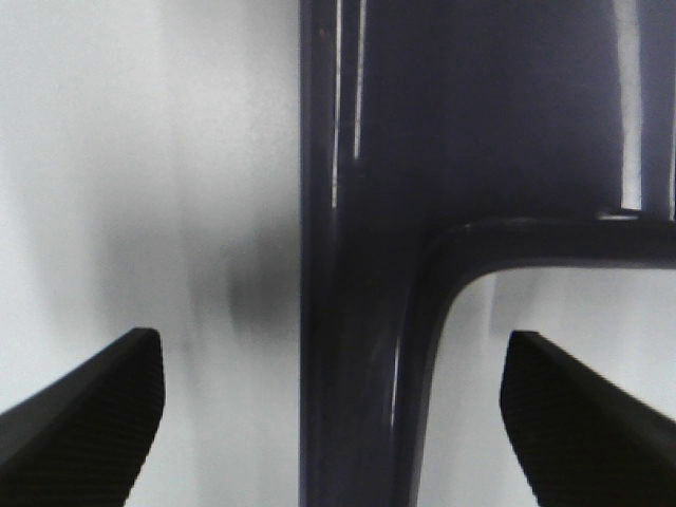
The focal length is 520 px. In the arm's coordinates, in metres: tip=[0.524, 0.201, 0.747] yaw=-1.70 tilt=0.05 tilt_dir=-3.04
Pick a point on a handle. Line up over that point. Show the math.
Handle: at (354, 318)
Spot straight below the gripper: (334, 330)
Error right in the picture ≈ 0.005 m
Error up in the picture ≈ 0.004 m
Picture right, in the arm's axes = (cos(yaw), sin(yaw)) = (cos(-1.70), sin(-1.70)) = (-0.129, -0.992)
Picture up, in the arm's axes = (-sin(yaw), cos(yaw)) = (0.992, -0.129)
Move = error right · picture right + error up · picture up = 0.005 · (-0.129, -0.992) + 0.004 · (0.992, -0.129) = (0.003, -0.005) m
Target = tip + move = (0.524, 0.201) + (0.003, -0.005) = (0.527, 0.196) m
Length of the move = √(0.003² + (-0.005)²) = 0.006 m
Lined up before the move (within 0.02 m)? 0.006 < 0.02, so yes
